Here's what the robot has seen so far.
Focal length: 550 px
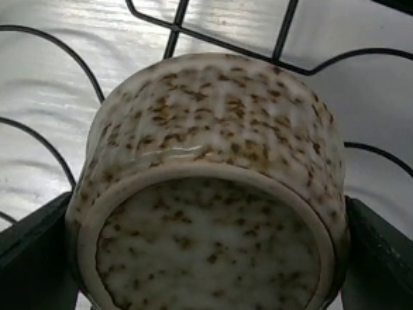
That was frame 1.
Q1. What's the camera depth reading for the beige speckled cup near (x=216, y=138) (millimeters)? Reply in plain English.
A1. The distance from the camera to the beige speckled cup near (x=216, y=138) is 110mm.

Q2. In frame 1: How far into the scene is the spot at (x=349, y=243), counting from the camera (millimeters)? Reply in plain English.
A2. The distance between the lens and the spot at (x=349, y=243) is 121mm.

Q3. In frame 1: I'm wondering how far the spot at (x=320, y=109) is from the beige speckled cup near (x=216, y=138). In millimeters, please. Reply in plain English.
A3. The distance of the beige speckled cup near (x=216, y=138) from the spot at (x=320, y=109) is about 37mm.

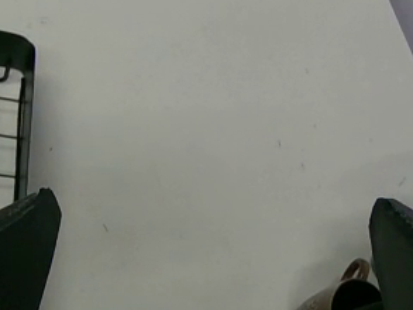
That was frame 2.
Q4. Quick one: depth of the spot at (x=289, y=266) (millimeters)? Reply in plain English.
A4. The spot at (x=289, y=266) has a depth from the camera of 561mm.

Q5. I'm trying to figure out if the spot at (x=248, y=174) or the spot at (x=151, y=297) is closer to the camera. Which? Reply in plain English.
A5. Between the spot at (x=248, y=174) and the spot at (x=151, y=297), the one more in the foreground is the spot at (x=151, y=297).

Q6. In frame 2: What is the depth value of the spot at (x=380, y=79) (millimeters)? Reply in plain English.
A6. The spot at (x=380, y=79) appears at a camera distance of 737mm.

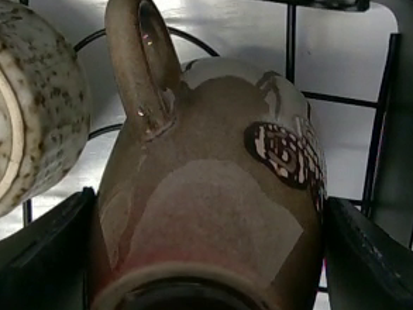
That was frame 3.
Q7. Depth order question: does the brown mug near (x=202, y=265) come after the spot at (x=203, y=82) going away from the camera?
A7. No.

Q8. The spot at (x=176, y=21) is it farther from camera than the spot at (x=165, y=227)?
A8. Yes.

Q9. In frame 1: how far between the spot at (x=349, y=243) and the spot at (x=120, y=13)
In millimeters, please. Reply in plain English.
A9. The segment joining the spot at (x=349, y=243) and the spot at (x=120, y=13) has a length of 138mm.

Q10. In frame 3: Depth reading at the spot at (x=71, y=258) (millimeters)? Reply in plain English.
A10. The spot at (x=71, y=258) lies at roughly 122mm from the camera.

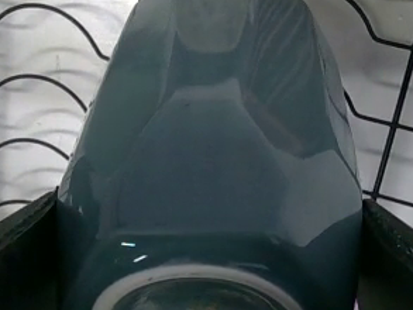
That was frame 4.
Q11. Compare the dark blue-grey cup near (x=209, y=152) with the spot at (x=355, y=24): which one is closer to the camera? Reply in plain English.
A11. Comparing the dark blue-grey cup near (x=209, y=152) with the spot at (x=355, y=24), the nearer to the camera is the dark blue-grey cup near (x=209, y=152).

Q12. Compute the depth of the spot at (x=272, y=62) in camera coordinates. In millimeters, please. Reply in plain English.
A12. The spot at (x=272, y=62) is at a depth of 140mm.

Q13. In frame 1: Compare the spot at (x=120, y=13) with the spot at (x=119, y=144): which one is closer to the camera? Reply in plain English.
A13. In the comparison between the spot at (x=120, y=13) and the spot at (x=119, y=144), the closer to the camera is the spot at (x=119, y=144).

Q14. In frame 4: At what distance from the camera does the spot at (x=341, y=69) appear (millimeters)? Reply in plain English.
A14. Seen from the camera, the spot at (x=341, y=69) lies at a depth of 255mm.

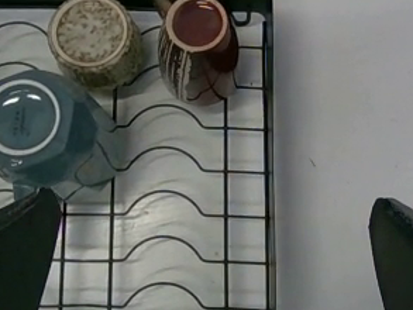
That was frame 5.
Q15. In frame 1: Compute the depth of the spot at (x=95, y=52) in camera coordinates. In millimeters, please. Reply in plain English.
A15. Relative to the camera, the spot at (x=95, y=52) sits at a depth of 221mm.

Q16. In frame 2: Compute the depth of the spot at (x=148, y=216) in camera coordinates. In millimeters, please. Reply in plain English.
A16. The camera is separated from the spot at (x=148, y=216) by 517mm.

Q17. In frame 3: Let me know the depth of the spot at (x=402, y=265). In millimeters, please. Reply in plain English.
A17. Looking through the camera, the spot at (x=402, y=265) is about 95mm away.

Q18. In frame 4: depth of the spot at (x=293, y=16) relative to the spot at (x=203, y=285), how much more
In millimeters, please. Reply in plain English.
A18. The spot at (x=293, y=16) sits deeper in the scene than the spot at (x=203, y=285), by 61mm.

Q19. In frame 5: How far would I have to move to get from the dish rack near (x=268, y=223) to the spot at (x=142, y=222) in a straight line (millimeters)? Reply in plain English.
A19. The distance separating the dish rack near (x=268, y=223) and the spot at (x=142, y=222) is roughly 102mm.

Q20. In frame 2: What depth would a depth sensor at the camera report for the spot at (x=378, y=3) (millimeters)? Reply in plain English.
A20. The z-distance from the camera to the spot at (x=378, y=3) is 805mm.

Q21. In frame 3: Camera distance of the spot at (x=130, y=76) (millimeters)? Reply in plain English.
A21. Judging by eye, the spot at (x=130, y=76) is 130mm from the camera.

